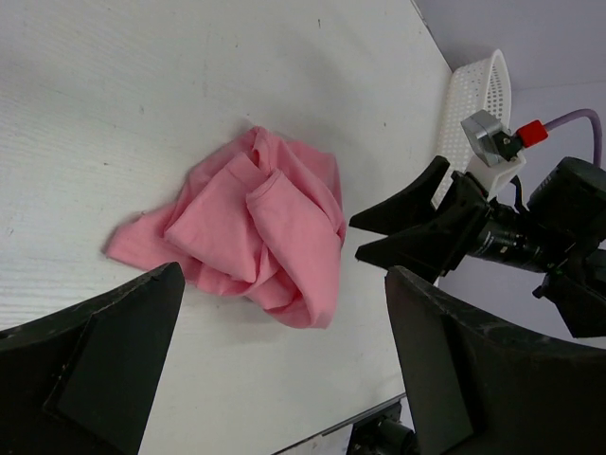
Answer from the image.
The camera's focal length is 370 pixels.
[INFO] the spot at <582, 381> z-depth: 48mm
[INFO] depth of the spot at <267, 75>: 385mm
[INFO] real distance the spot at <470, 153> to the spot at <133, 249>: 645mm
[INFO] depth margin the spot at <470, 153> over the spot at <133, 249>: 420mm
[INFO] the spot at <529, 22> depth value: 677mm
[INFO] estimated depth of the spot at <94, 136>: 264mm
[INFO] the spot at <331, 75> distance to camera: 469mm
